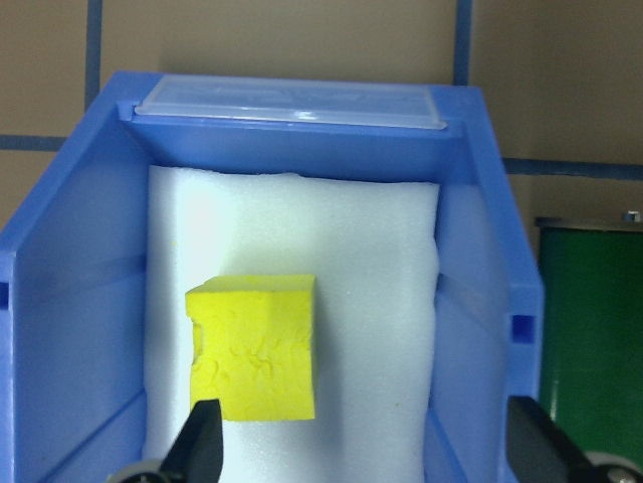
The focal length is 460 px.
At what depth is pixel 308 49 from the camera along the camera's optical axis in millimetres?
292

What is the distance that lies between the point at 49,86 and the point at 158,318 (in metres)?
0.172

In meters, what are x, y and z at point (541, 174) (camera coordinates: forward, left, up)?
(0.291, -0.135, 0.042)

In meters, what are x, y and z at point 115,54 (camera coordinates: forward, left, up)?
(0.298, 0.135, 0.120)

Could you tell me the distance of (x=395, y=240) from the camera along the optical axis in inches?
9.99

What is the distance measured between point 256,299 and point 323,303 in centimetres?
5.1

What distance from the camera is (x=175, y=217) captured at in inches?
10.29

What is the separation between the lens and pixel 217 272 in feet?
0.855

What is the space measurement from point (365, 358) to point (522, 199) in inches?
5.49

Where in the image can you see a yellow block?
[256,346]

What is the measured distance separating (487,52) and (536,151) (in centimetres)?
6.8

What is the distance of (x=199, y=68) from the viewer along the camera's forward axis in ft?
0.972

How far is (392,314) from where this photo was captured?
25.6 cm

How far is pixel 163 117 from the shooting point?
229 millimetres

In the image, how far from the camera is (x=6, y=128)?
0.304 meters
